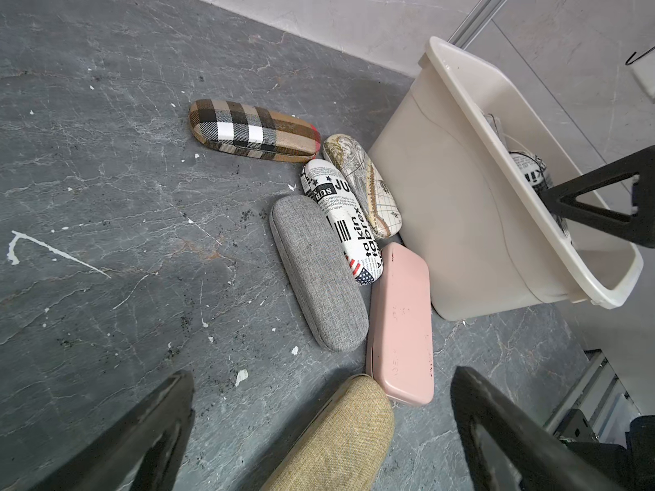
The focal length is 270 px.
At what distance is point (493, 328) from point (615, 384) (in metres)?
0.346

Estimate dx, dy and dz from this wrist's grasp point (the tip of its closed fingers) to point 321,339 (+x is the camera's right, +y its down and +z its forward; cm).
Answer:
(-0.4, 3.6, 16.4)

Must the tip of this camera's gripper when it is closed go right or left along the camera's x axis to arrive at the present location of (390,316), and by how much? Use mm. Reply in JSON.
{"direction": "right", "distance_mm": 68}

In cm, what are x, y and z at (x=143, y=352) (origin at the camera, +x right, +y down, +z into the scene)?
(-13.8, 7.5, 20.6)

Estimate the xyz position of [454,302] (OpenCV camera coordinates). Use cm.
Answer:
(15.9, 6.6, 35.0)

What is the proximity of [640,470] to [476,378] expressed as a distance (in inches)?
15.46

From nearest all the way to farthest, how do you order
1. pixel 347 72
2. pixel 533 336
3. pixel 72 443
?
pixel 72 443 → pixel 533 336 → pixel 347 72

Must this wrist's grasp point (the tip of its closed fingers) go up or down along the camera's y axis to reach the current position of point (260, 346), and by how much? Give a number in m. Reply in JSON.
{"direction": "down", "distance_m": 0.038}

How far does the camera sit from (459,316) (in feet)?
1.172

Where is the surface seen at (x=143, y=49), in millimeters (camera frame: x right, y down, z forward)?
(-222, -221, 319)

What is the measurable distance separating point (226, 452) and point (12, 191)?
0.808 ft

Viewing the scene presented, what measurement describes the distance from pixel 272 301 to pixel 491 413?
22.0 cm

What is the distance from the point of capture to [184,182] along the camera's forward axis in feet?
0.909

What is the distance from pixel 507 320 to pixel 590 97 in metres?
0.448

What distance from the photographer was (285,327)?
268 mm

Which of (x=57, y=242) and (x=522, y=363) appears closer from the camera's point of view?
(x=57, y=242)

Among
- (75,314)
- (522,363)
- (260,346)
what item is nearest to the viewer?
(75,314)

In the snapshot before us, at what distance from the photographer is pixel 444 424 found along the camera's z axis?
1.021 feet

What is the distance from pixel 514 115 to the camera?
1.405 feet

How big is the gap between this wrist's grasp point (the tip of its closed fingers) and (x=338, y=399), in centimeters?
15.8

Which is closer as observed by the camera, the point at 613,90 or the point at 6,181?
the point at 6,181

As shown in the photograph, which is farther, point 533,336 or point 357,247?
point 533,336

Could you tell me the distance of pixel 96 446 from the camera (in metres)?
0.065

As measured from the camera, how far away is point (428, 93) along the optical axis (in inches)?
12.61

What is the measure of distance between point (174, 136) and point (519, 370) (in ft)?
1.786

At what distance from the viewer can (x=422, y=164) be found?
345mm

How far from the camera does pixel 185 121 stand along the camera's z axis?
0.307 m
